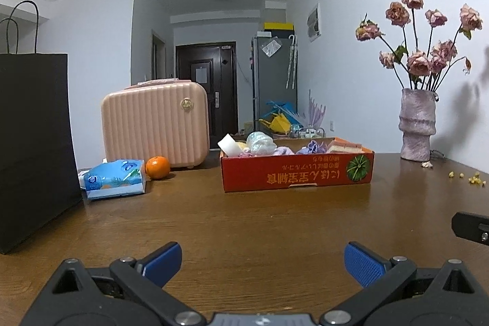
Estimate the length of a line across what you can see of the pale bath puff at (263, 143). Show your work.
Actual size ≈ 6.2 cm
Edge pixels: (246, 143), (275, 143)
Size in pixels = 275 - 246 = 29 px
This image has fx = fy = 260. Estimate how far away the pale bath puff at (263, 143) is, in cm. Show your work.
Distance from the camera = focal length * actual size / size in pixels = 260 * 6.2 / 29 = 55.6 cm
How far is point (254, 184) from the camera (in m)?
0.499
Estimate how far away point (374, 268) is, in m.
0.105
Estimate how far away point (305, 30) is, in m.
2.464
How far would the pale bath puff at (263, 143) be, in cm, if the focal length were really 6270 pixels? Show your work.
Distance from the camera = focal length * actual size / size in pixels = 6270 * 6.2 / 29 = 1340.5 cm
